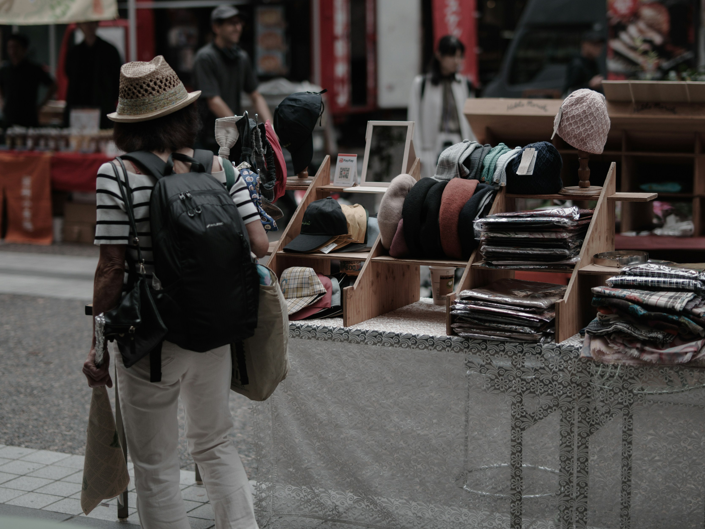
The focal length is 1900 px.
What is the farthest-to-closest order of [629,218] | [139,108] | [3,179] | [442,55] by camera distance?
1. [3,179]
2. [442,55]
3. [629,218]
4. [139,108]

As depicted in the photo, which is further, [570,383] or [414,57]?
[414,57]

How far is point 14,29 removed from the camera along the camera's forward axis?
2963cm

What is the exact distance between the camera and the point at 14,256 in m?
18.7

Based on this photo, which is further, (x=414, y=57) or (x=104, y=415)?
(x=414, y=57)

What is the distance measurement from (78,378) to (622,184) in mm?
3602

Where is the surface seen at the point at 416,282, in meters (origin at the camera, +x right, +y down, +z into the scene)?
(0.26, 0.07, 7.76)

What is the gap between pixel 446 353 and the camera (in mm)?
6713

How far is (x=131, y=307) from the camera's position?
17.8ft

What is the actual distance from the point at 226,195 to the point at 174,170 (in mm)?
189

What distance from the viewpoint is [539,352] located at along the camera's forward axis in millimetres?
6132

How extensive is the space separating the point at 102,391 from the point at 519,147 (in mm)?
1922

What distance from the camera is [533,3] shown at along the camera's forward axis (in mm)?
26145

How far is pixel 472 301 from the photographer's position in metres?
6.30

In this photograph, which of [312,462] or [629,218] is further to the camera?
[629,218]

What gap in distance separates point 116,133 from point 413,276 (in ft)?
7.00

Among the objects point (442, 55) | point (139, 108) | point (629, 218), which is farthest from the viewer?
point (442, 55)

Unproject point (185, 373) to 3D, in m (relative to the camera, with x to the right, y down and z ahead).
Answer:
(-0.51, 0.33, 5.82)

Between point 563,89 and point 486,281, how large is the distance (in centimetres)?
1502

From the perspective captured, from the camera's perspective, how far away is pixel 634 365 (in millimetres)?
5876

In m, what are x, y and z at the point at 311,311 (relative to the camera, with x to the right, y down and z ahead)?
(-0.15, 0.17, 7.00)

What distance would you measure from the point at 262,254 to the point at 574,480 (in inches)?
50.5

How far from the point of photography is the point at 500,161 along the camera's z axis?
6.84 m
